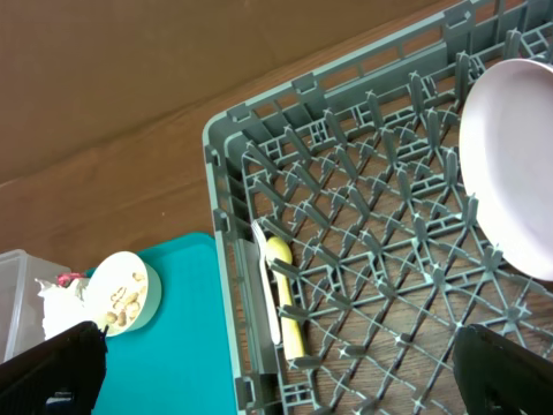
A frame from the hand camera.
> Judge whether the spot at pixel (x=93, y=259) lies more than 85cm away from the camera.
No
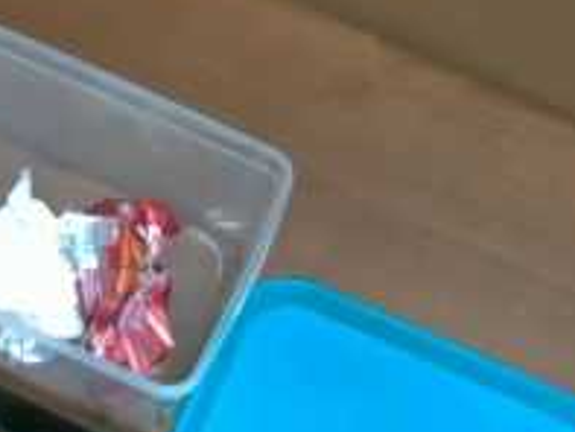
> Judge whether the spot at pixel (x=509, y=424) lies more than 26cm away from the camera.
Yes
